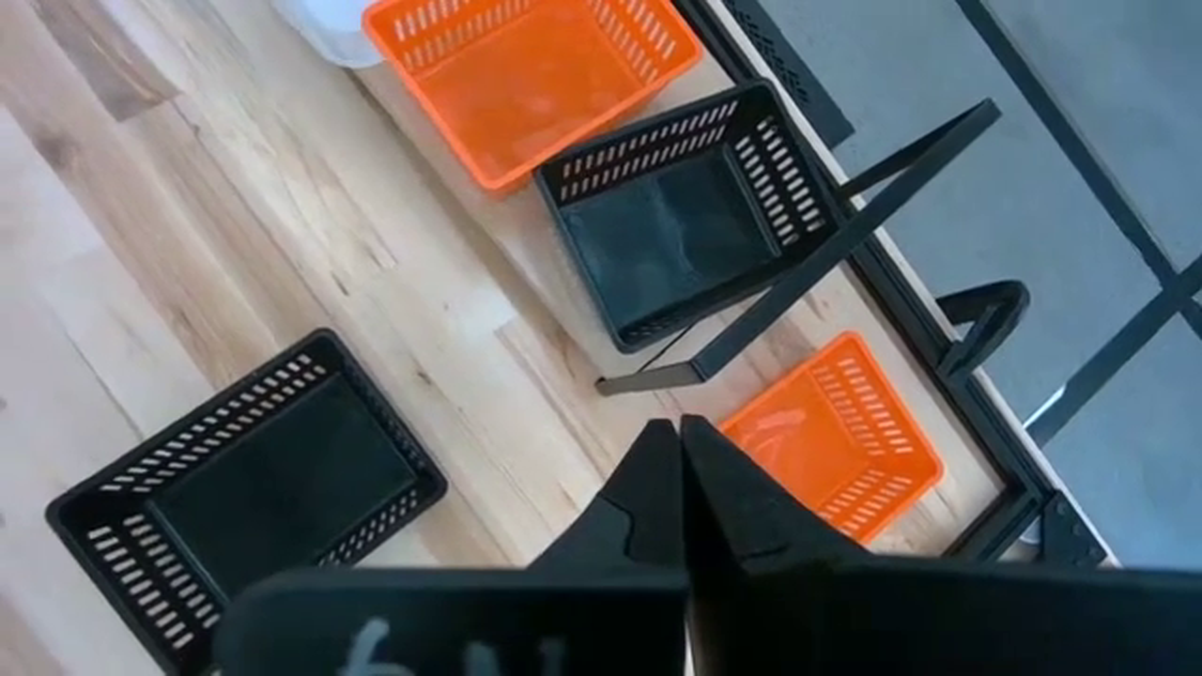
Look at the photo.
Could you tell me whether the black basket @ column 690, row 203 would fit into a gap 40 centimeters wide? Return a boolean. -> True
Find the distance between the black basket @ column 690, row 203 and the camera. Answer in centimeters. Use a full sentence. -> Looking through the camera, the black basket @ column 690, row 203 is about 39.4 centimeters away.
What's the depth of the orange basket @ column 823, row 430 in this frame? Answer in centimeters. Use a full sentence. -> Along the camera's viewing axis, the orange basket @ column 823, row 430 is 43.7 centimeters out.
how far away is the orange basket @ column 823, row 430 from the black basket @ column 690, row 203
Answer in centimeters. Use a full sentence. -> The vector from the black basket @ column 690, row 203 to the orange basket @ column 823, row 430 has a length of 19.0 centimeters.
